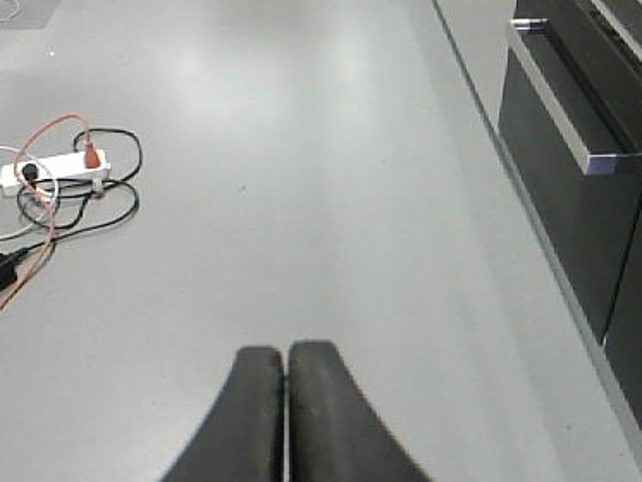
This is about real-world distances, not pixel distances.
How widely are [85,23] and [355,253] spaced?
4.191 ft

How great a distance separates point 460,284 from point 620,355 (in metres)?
0.352

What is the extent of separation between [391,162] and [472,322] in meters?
0.497

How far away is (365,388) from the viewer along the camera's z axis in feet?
4.307

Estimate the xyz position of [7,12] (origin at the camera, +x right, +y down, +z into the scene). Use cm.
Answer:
(-92.4, -67.2, 244.3)

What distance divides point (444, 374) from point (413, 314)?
0.137m

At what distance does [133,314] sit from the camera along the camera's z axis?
4.699 ft

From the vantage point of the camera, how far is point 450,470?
3.929 feet

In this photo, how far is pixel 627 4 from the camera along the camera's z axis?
1075 mm

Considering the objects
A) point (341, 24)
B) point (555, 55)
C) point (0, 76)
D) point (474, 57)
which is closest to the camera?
point (555, 55)

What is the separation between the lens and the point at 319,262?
1.549 metres

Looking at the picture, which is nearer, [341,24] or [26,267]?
[26,267]

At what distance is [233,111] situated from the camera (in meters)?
1.988

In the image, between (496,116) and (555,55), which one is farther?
(496,116)

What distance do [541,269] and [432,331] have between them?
0.860 ft

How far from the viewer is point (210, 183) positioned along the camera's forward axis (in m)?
1.747

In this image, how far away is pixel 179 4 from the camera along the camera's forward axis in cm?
249.9

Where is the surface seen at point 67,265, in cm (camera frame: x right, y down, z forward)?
(-45.9, 4.6, 153.1)

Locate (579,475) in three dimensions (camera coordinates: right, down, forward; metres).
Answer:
(0.347, 0.316, 1.196)

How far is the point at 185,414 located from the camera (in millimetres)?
1266

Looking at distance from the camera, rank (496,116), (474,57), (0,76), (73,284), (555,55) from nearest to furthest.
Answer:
(555,55)
(73,284)
(496,116)
(474,57)
(0,76)

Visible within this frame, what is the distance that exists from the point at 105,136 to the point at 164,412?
83.1 centimetres

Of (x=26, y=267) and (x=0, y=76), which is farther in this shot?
(x=0, y=76)
